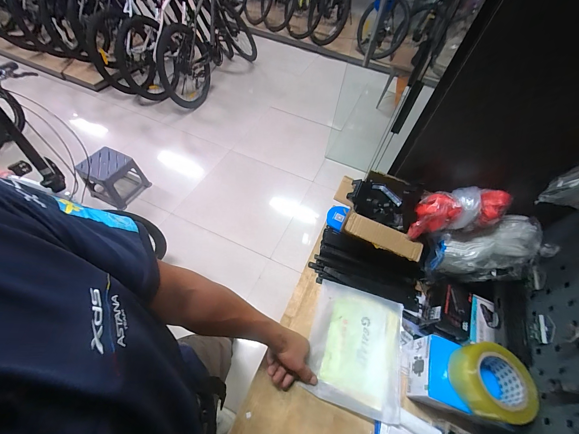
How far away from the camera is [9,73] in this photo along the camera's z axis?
0.91 m

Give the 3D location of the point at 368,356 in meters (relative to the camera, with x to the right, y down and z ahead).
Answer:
(0.179, 0.317, 0.568)

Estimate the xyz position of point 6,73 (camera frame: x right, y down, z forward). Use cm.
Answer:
(-100.5, -51.0, 89.2)

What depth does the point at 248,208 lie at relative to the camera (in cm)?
188.7

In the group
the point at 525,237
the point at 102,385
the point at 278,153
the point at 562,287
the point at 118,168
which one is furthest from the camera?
the point at 278,153

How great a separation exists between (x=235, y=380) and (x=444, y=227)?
1159mm

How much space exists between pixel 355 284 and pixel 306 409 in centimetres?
29.6

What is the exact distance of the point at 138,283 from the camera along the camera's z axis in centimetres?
28.8

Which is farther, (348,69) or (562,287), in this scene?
(348,69)

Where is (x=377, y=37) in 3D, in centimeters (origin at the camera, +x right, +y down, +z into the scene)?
(47.9, -97.4, 136.4)

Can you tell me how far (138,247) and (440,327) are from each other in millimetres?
642

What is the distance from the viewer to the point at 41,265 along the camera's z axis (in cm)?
19.0

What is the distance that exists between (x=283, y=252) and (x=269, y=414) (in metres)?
1.15

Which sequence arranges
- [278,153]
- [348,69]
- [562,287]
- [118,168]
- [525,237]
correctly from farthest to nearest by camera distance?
1. [348,69]
2. [278,153]
3. [118,168]
4. [525,237]
5. [562,287]

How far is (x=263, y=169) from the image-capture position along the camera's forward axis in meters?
2.03

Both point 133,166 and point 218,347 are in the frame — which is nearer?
point 218,347

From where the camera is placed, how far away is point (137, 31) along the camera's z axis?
209.3 centimetres

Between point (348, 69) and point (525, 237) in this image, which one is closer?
point (525, 237)

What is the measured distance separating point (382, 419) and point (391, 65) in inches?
107.26

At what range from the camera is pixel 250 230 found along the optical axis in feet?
5.70

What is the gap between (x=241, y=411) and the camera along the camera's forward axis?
1.664 feet

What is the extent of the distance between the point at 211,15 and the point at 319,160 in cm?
165.2

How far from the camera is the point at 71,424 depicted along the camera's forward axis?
6.84 inches
